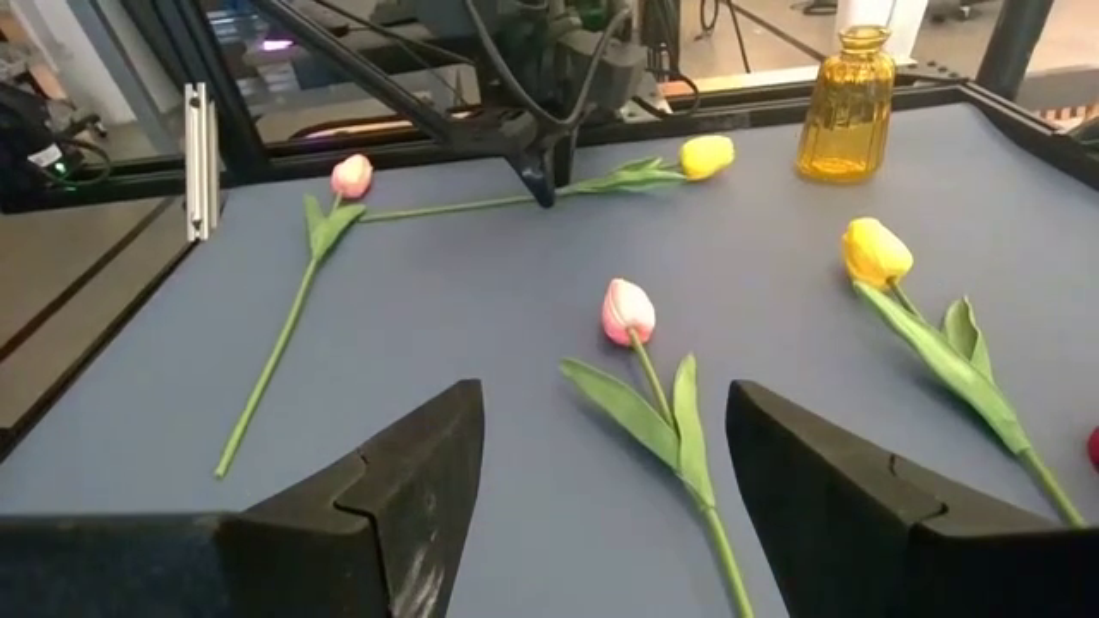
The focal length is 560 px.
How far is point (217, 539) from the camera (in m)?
0.034
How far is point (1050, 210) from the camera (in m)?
0.395
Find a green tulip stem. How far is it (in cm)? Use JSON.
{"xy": [1032, 462], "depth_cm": 24.2}
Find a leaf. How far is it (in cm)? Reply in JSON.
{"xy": [612, 395], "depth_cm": 28.2}
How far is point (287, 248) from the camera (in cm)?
46.8
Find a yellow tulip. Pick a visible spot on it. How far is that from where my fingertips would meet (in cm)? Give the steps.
Where the fingertips would meet: at (611, 404), depth: about 10.9 cm
Yellow tulip: at (708, 153), depth: about 46.5 cm
Forward = object depth - fingertip depth = 46.5 - 10.9 = 35.6 cm
Right of the fingertips: about 11.6 cm
Down from the fingertips: about -15.1 cm
Total distance = sqrt(forward^2 + right^2 + down^2) = sqrt(35.6^2 + 11.6^2 + (-15.1)^2) = 40.4 cm
